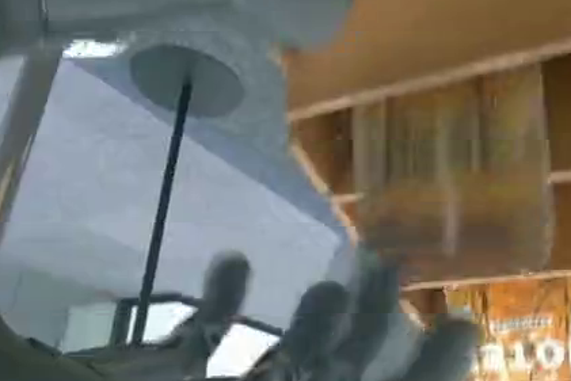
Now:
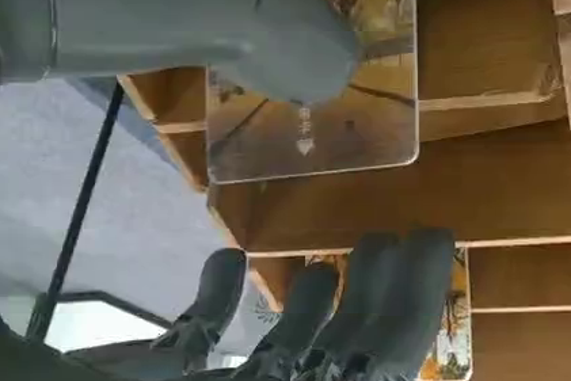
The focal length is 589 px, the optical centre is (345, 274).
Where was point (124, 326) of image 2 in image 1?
hidden
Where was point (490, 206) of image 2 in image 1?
out of view
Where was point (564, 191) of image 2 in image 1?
out of view
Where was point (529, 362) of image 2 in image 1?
out of view
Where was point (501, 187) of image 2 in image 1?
out of view
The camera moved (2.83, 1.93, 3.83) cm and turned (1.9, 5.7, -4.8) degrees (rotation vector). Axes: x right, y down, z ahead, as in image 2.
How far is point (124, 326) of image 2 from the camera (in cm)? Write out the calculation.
Match in image 1: hidden, so can't triangulate
Estimated depth ≈ 295.5 cm
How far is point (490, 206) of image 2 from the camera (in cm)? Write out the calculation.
Match in image 1: out of view, so can't triangulate
Estimated depth ≈ 15.4 cm
